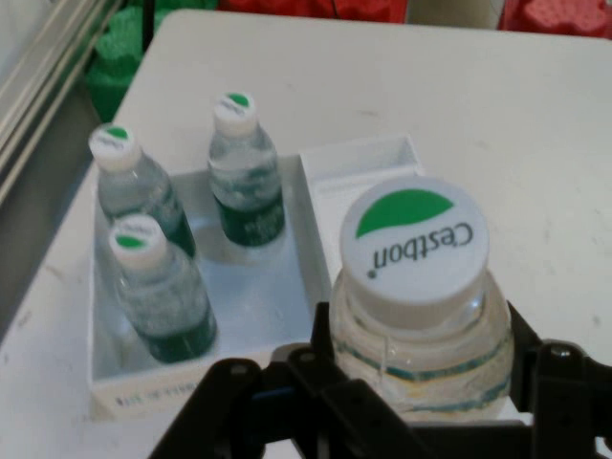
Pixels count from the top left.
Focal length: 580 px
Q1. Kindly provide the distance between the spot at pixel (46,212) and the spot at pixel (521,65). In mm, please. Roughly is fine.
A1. distance from the spot at pixel (46,212) to the spot at pixel (521,65) is roughly 735 millimeters

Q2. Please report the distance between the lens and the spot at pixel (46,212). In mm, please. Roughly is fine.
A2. The spot at pixel (46,212) sits 934 millimeters from the camera.

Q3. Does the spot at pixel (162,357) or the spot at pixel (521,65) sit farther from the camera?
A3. Comparing how far the spot at pixel (162,357) and the spot at pixel (521,65) are from the camera, the farther is the spot at pixel (521,65).

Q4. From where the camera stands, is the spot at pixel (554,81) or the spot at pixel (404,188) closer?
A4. Between the spot at pixel (554,81) and the spot at pixel (404,188), the lens is nearest to the spot at pixel (404,188).

